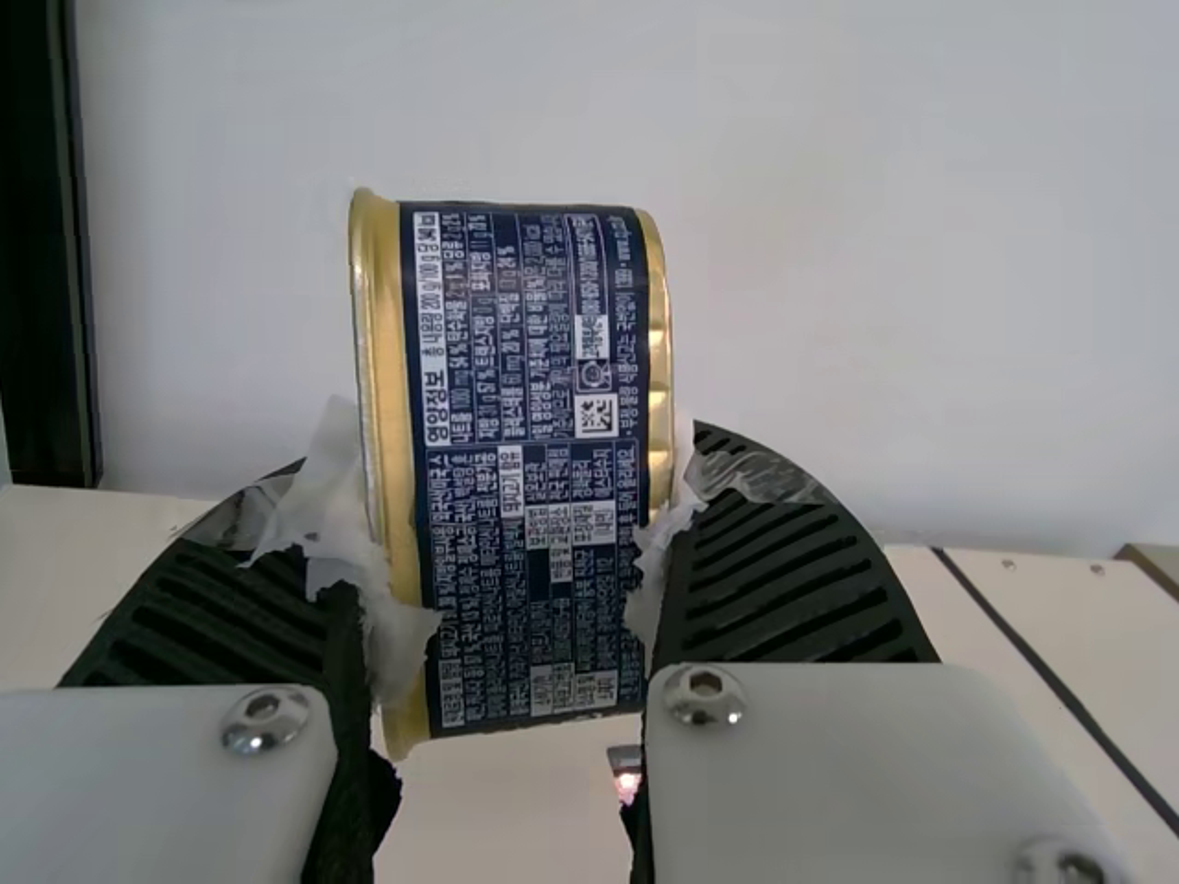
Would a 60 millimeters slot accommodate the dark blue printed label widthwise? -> yes
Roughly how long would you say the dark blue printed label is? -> 79 millimeters
